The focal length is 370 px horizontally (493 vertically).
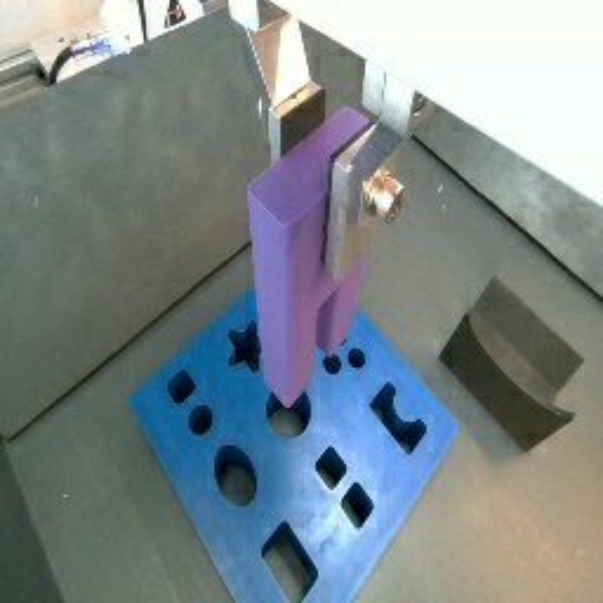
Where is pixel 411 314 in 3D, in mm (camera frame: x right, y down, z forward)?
(149, 10, 470)

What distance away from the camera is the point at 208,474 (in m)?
0.321

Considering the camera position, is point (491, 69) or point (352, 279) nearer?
point (491, 69)

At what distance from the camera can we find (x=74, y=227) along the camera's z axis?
0.376m

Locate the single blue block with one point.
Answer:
(295, 436)

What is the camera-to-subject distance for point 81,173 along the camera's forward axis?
37.5 centimetres

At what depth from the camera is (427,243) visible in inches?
20.65

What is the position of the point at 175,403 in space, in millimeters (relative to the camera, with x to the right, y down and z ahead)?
(-112, 71, 346)

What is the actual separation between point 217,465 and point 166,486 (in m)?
0.065

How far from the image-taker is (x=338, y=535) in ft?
1.009

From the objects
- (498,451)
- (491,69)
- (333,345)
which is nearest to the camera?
(491,69)

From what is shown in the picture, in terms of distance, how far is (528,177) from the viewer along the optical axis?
53.3 centimetres

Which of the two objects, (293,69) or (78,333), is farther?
(78,333)

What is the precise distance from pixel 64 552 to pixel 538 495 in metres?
0.466

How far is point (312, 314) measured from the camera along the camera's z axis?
16.5cm

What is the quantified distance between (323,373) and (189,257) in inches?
7.84

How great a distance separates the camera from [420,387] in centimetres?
37.2

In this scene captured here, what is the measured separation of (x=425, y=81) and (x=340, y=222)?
5.4 centimetres
